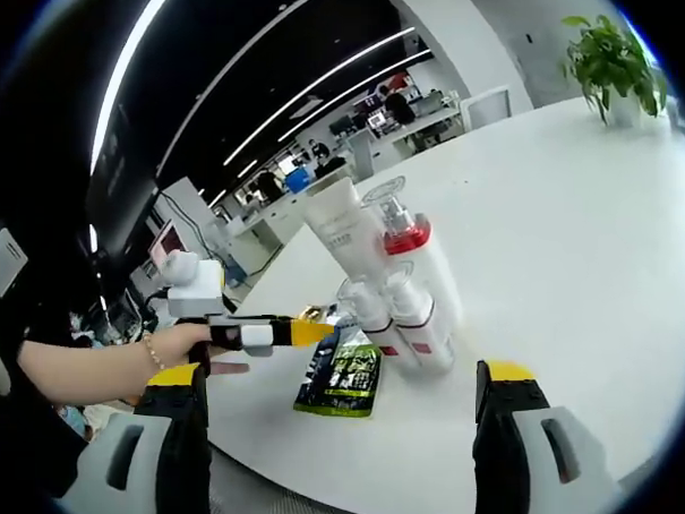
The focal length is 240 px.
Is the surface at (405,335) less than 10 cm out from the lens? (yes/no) No.
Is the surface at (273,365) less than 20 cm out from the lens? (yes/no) No.
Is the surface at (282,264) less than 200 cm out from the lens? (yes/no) Yes.
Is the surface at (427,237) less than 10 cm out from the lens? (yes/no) No.
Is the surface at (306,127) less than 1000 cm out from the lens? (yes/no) Yes.
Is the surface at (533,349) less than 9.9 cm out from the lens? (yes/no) No.
